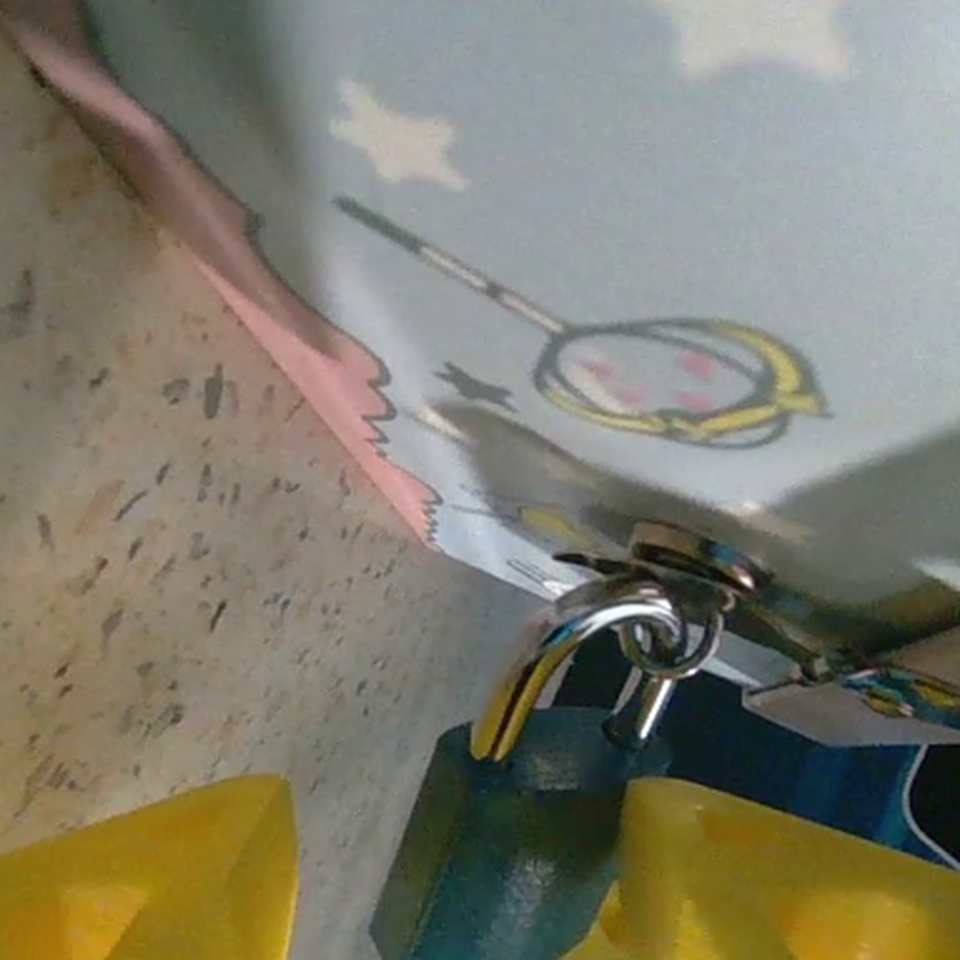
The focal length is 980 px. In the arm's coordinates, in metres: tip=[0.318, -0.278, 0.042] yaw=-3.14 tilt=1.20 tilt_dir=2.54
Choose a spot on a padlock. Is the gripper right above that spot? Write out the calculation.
Padlock: pixel (500, 881)
Going straight down, the gripper lands at: (428, 812)
Error right in the image ≈ -0.003 m
Error up in the image ≈ 0.003 m
Image right, in the arm's axes = (cos(yaw), sin(yaw)) = (cos(-3.14), sin(-3.14)) = (-1.000, -0.002)
Image up, in the arm's axes = (-sin(yaw), cos(yaw)) = (0.002, -1.000)
Move = error right × image right + error up × image up = -0.003 × (-1.000, -0.002) + 0.003 × (0.002, -1.000) = (0.003, -0.003) m
New position = tip + move = (0.318, -0.278) + (0.003, -0.003) = (0.321, -0.281) m
Distance to move = √(0.003² + (-0.003)²) = 0.004 m
Lined up (within 0.02 m)? 0.004 < 0.02, so yes
